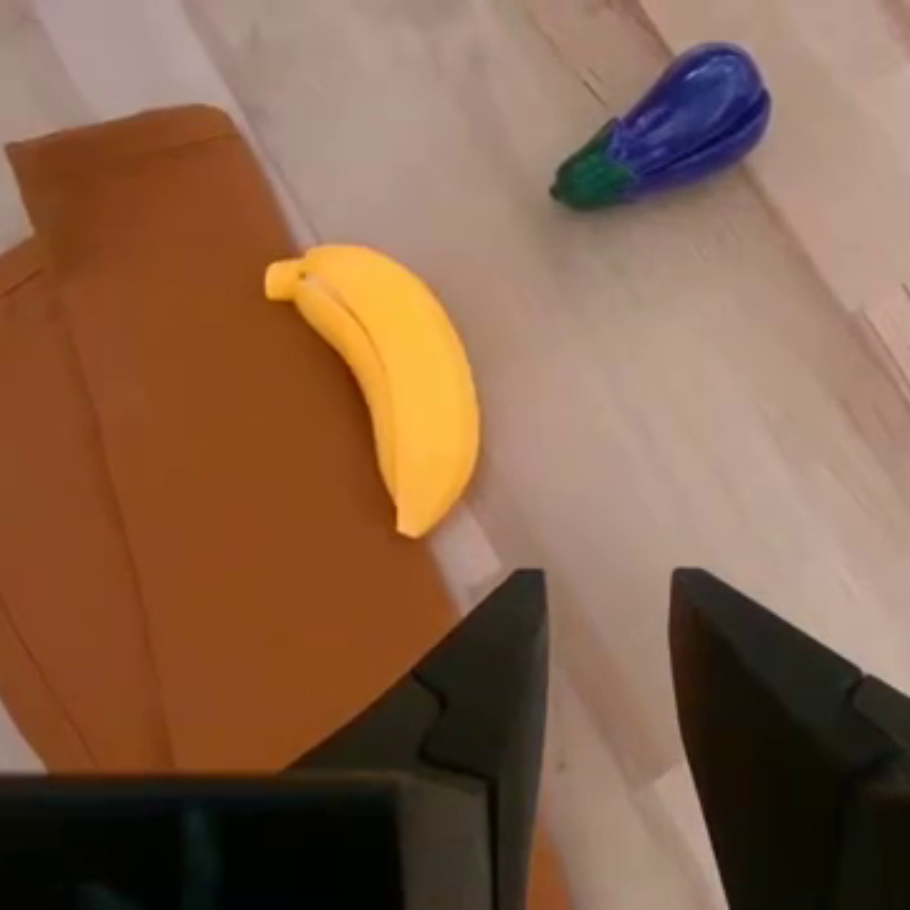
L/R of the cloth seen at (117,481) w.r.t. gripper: Left
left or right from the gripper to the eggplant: Right
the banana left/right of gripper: Left
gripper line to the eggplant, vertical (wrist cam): Up by 6.4 cm
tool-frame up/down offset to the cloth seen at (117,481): Down by 4.3 cm
